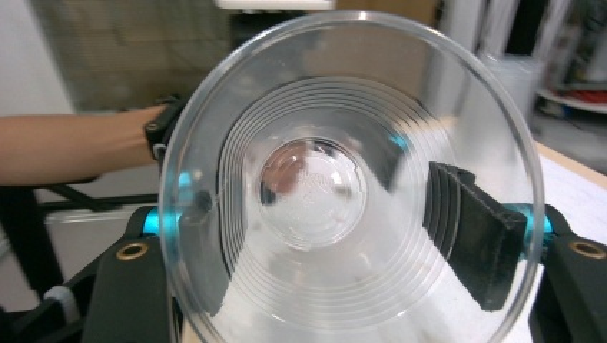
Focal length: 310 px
Q: Range to the point at (145, 197), in metres? Leave out the unit.
A: 1.65
Q: From where this photo was taken, how far away is the point at (368, 232), in metres? Leave out the unit.
A: 0.11
Q: Which is the far one, the point at (57, 19) or the point at (148, 103)?
A: point at (148, 103)
